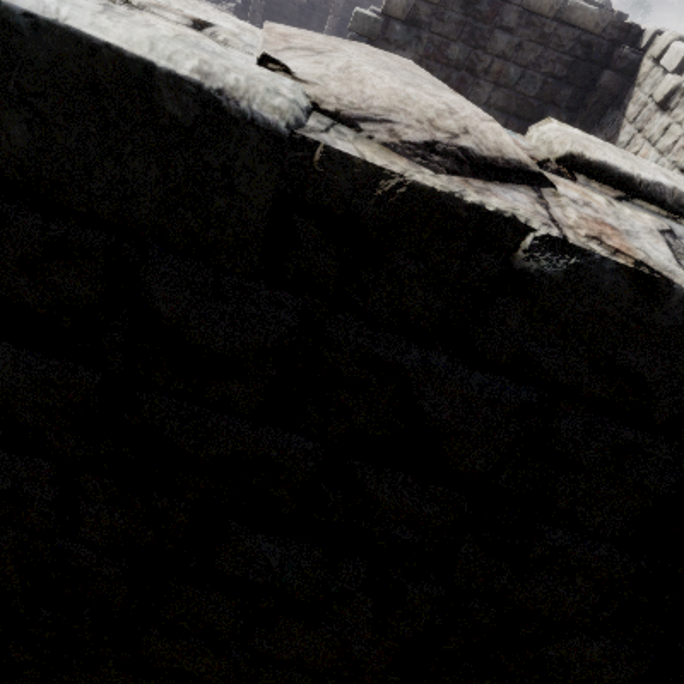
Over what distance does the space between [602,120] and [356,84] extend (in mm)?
9849

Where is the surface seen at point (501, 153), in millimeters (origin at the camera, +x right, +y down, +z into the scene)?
(341, -402, 1121)

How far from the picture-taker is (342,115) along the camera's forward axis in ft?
3.39

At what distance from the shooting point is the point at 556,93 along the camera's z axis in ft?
31.0

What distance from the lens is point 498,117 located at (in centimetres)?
985

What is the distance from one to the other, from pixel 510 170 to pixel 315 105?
1.41ft

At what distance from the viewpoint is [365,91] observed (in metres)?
1.06

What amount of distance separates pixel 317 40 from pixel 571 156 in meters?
0.71

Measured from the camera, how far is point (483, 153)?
1090 mm

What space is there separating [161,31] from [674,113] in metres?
8.31

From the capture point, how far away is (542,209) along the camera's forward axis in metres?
1.08

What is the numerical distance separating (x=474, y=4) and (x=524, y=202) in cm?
954

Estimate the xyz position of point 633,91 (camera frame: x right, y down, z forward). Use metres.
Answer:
(4.75, -4.07, 8.47)

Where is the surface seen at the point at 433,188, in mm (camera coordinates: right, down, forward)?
(168, -279, 966)

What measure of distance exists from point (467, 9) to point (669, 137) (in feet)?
13.3

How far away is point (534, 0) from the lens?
8577 mm

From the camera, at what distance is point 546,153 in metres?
1.42

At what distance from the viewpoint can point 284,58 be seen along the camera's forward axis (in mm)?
1063
